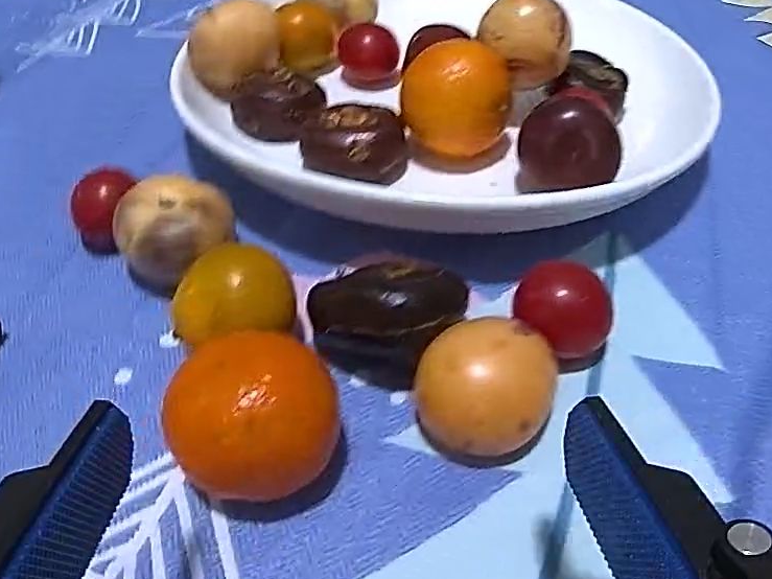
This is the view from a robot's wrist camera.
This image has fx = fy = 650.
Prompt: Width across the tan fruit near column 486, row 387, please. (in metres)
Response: About 0.038 m.

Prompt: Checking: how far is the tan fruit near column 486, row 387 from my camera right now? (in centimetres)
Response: About 15.8 cm.

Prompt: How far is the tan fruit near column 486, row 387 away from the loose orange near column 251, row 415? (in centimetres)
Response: About 5.9 cm.

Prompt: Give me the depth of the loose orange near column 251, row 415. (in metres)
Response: About 0.144 m.

